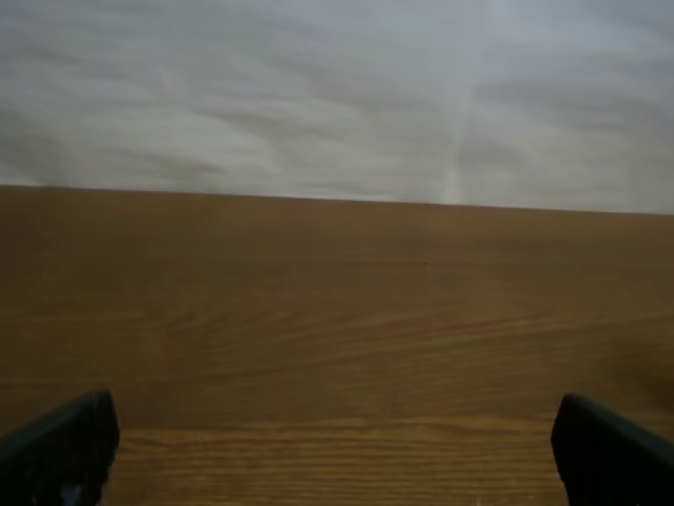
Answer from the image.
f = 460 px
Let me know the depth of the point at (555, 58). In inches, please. approx. 22.9 in
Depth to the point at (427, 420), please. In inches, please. approx. 12.6 in
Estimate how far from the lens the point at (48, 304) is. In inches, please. approx. 15.2 in
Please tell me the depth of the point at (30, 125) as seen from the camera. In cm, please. approx. 54.7 cm
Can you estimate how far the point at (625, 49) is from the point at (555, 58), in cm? approx. 9.4 cm
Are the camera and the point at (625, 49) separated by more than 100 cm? no
